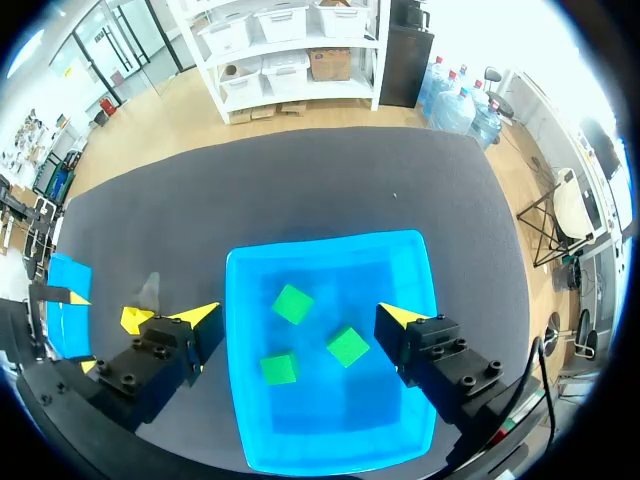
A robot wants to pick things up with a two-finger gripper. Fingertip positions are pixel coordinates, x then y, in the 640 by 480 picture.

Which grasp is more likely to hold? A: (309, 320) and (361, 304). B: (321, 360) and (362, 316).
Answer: B

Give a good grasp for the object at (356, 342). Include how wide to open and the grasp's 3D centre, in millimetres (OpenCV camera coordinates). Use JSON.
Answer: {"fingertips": [[326, 357], [364, 326]], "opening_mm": 51, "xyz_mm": [39, 111, 193]}

